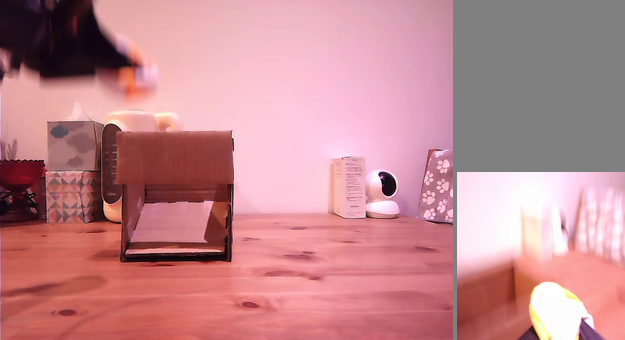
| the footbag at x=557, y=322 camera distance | 3.5 in. |
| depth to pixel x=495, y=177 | 24.6 in. |
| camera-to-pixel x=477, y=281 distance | 12.8 in. |
